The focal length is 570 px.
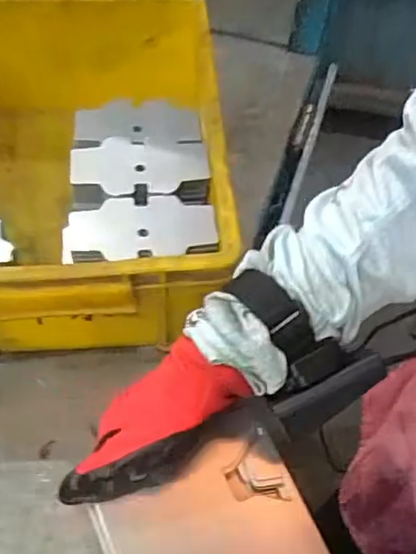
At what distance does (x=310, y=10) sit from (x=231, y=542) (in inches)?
26.08

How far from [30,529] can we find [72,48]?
472mm

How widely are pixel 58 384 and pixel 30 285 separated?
11.8cm

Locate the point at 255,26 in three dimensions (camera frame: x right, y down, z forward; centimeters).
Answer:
(5.9, -31.4, 79.5)

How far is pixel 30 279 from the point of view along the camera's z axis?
385 mm

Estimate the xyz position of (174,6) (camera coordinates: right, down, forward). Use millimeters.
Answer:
(-35, -259, 605)

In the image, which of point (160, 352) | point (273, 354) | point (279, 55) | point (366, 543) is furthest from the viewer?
point (279, 55)

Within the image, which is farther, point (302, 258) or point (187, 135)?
point (187, 135)

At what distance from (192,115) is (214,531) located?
0.35m

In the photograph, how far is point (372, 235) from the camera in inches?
12.77

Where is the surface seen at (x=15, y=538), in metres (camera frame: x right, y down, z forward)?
(-0.142, 0.194, 0.389)

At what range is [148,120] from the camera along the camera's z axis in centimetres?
52.1

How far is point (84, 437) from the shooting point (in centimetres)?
43.9

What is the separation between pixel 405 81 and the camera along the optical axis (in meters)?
1.71

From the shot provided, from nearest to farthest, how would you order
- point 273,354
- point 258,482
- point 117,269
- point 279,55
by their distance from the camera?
point 273,354, point 258,482, point 117,269, point 279,55

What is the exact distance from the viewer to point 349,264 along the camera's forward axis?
322 mm

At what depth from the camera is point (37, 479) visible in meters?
0.41

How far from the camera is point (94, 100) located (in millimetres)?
662

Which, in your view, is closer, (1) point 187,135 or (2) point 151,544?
(2) point 151,544

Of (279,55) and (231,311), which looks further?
(279,55)

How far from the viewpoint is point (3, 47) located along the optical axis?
0.60 metres

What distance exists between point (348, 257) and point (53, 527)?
0.930ft

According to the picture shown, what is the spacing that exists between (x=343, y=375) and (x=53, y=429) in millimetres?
242
